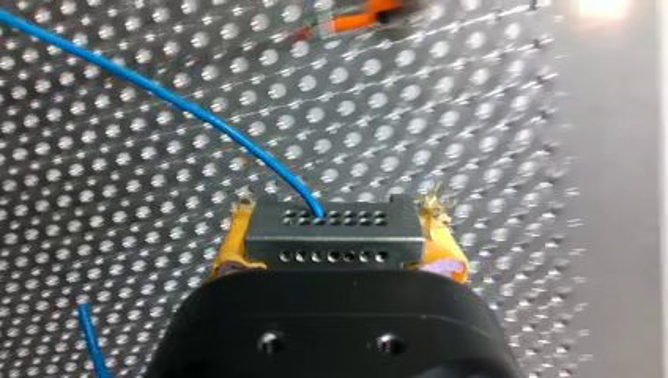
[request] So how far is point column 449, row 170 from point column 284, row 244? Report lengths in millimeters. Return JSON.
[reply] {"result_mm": 203}
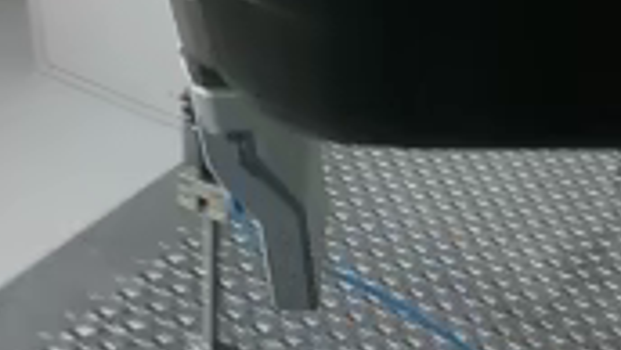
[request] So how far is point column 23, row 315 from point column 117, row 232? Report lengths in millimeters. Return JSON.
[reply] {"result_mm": 89}
